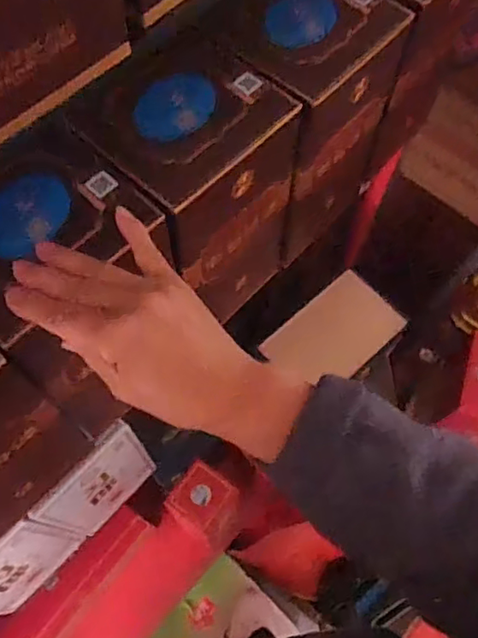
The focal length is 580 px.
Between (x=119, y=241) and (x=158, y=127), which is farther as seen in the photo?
(x=158, y=127)

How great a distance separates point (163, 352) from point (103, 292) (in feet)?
0.162

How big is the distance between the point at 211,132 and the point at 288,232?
208mm

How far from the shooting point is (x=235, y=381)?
1.021 feet

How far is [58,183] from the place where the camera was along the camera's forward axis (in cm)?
37.1

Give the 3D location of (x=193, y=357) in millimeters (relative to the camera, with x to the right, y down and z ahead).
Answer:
(-24, 20, 311)

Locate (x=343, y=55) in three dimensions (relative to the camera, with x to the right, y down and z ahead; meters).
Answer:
(0.078, -0.197, 0.422)

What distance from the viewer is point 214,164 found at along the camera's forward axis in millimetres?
386

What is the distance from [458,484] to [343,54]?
1.021 feet

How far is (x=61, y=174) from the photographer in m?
0.374

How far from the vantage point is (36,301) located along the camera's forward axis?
0.325m

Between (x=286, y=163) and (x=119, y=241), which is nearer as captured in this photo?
(x=119, y=241)

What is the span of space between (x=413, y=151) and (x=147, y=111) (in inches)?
45.20

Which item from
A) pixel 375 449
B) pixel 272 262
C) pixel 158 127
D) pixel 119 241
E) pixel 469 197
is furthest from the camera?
pixel 469 197

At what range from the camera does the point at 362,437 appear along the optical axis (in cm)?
29.8

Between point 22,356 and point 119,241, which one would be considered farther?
point 22,356

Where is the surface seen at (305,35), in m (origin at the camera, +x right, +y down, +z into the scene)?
(0.051, -0.216, 0.429)

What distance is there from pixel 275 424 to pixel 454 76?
1.207 m

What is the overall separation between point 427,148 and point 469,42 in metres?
0.252

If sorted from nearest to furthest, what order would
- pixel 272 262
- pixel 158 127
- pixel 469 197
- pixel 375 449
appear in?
pixel 375 449
pixel 158 127
pixel 272 262
pixel 469 197

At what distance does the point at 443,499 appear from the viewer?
0.292 meters

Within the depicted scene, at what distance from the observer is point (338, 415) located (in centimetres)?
30.2

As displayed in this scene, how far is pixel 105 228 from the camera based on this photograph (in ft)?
1.176
